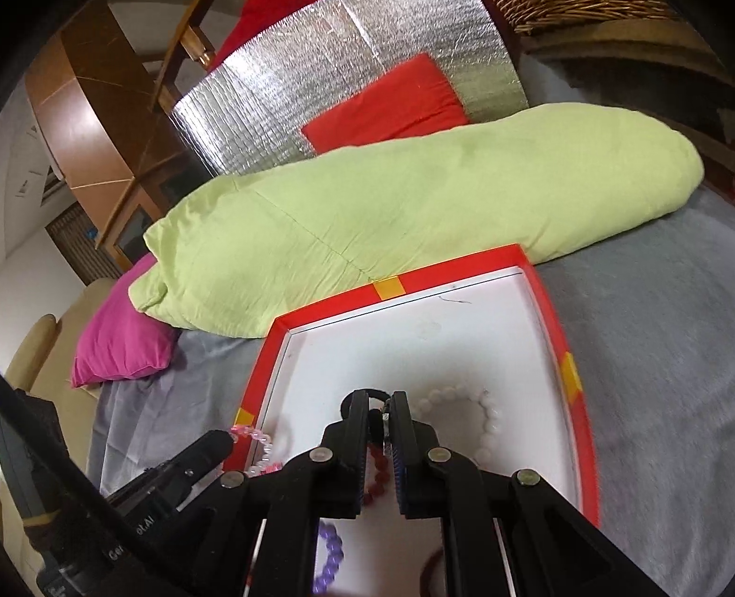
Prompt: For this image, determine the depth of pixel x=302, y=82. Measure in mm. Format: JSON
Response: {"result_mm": 635}

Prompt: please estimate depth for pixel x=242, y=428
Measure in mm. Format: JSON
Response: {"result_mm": 225}

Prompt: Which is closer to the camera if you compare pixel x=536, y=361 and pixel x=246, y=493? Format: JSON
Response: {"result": "pixel x=246, y=493"}

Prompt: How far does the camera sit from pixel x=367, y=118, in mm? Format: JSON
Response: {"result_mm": 634}

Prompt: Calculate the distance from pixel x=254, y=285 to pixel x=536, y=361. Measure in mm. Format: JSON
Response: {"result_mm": 298}

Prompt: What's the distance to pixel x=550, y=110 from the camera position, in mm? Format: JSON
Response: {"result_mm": 240}

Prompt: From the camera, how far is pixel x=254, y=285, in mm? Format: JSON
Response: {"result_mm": 323}

